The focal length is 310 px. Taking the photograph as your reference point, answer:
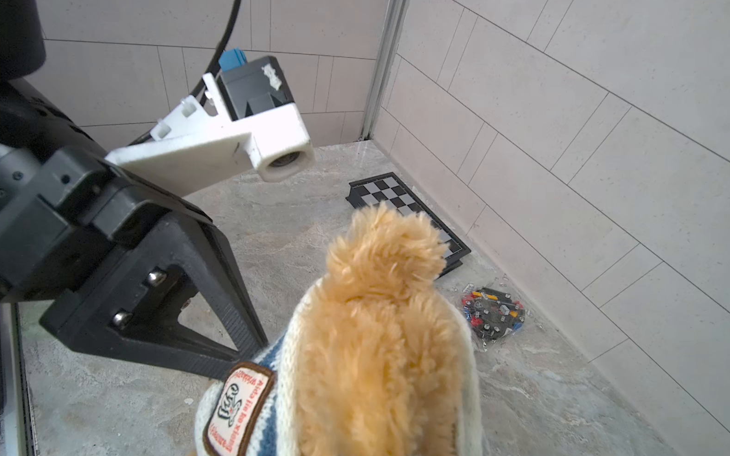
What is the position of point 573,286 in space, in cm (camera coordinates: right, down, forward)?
(38.4, 10.3, 56.1)

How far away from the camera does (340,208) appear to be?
648 millimetres

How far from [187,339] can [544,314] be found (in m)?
0.648

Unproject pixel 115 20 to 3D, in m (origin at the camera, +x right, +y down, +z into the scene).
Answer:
(-0.380, -0.295, 0.515)

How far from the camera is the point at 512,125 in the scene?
0.600m

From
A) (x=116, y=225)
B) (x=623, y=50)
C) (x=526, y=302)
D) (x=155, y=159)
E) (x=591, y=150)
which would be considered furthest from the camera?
(x=526, y=302)

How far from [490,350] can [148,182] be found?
0.515 metres

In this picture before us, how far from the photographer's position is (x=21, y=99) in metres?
0.145

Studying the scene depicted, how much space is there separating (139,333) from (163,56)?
58.8 cm

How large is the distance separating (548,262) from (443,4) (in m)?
0.526

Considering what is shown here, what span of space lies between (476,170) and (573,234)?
22.4cm

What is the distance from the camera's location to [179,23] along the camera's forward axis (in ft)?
1.836

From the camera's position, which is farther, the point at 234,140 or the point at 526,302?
the point at 526,302

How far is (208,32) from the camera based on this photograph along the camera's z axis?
59.1 cm

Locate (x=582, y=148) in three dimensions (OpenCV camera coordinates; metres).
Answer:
(0.354, -0.118, 0.517)

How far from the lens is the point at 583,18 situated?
1.616ft

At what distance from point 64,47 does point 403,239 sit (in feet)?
2.144

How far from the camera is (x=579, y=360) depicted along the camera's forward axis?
533mm

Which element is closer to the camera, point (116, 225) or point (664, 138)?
point (116, 225)

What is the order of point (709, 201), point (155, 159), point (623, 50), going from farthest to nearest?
point (623, 50)
point (709, 201)
point (155, 159)

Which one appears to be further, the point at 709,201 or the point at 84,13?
the point at 84,13

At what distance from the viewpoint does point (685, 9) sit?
41.1cm

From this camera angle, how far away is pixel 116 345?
131 mm
